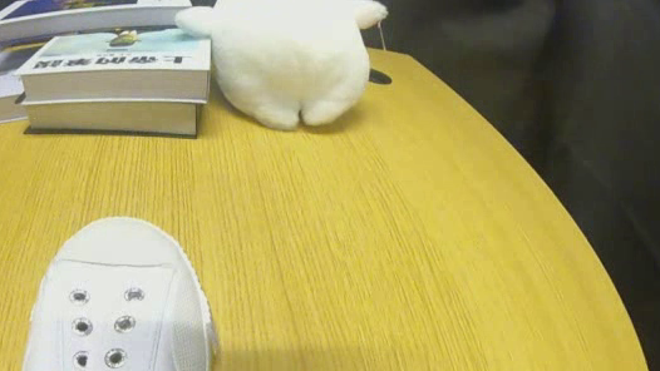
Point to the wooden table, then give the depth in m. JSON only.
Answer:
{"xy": [373, 276], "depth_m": 0.264}

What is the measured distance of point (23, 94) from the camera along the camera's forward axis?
288mm

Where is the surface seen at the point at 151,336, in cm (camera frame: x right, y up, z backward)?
(-6.6, -6.5, -13.4)

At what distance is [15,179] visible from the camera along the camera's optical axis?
25.3 cm

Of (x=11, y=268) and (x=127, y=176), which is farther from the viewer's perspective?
(x=127, y=176)

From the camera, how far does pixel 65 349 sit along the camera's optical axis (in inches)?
4.71

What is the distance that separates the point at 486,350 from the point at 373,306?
0.090 m

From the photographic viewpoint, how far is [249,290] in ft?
0.756

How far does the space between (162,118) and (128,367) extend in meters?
0.255

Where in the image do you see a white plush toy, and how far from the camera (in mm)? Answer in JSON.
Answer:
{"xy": [291, 44], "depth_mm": 329}

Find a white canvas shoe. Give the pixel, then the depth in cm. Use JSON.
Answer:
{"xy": [119, 351], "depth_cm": 12.6}

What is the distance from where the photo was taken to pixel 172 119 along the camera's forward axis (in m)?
0.325

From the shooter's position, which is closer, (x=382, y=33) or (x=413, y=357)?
(x=413, y=357)

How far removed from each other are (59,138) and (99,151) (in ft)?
0.157

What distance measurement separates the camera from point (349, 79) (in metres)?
0.361

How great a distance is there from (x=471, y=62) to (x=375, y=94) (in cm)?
32.8

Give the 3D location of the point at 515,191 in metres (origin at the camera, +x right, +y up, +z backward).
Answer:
(0.198, 0.004, -0.406)

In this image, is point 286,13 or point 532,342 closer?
point 532,342

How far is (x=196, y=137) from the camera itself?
337mm

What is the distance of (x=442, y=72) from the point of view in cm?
71.3
